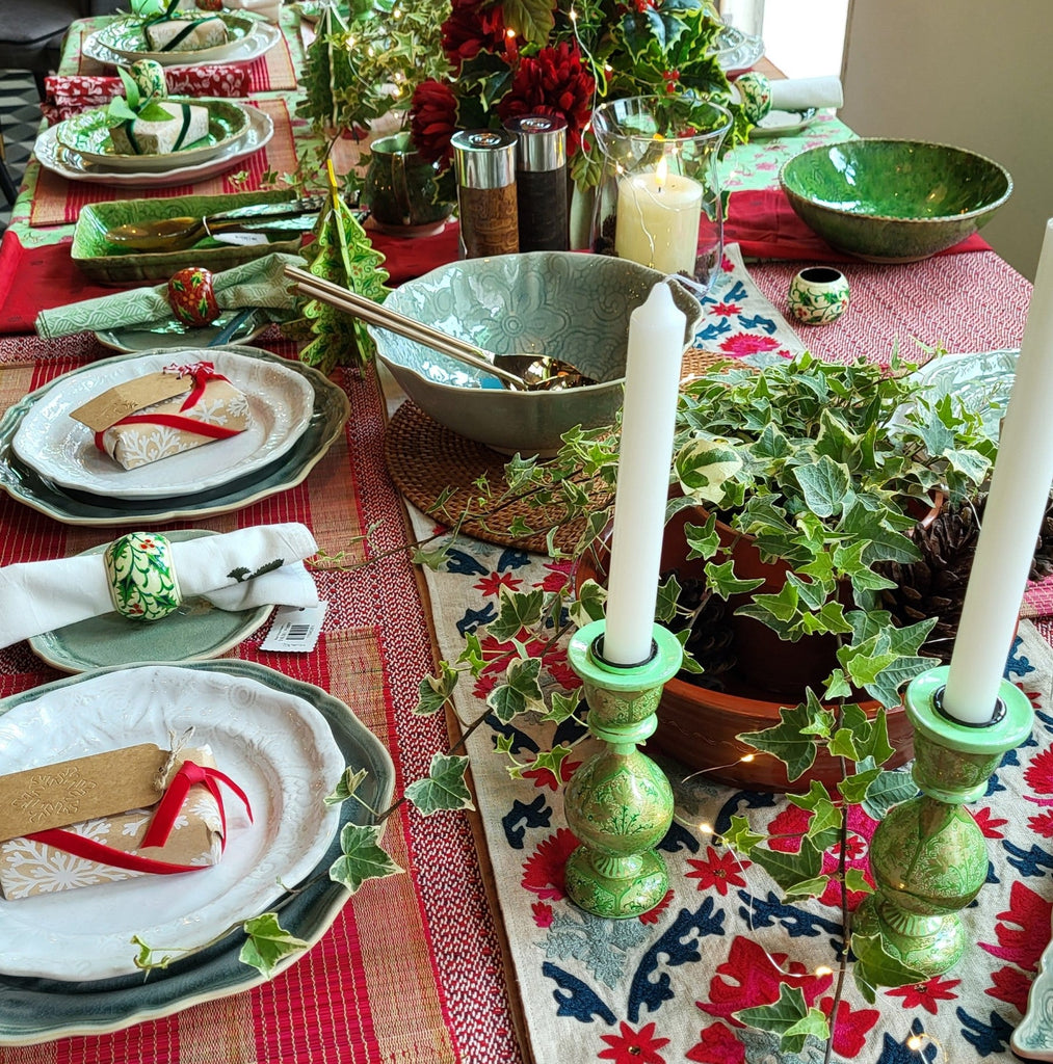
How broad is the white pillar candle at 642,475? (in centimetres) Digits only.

2.5

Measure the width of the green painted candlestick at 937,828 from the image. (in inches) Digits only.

2.1

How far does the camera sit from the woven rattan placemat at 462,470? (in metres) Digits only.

1.360

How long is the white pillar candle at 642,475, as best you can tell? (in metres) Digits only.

0.194

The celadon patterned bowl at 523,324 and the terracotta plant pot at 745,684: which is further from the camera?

celadon patterned bowl

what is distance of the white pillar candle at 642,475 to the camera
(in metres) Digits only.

0.850

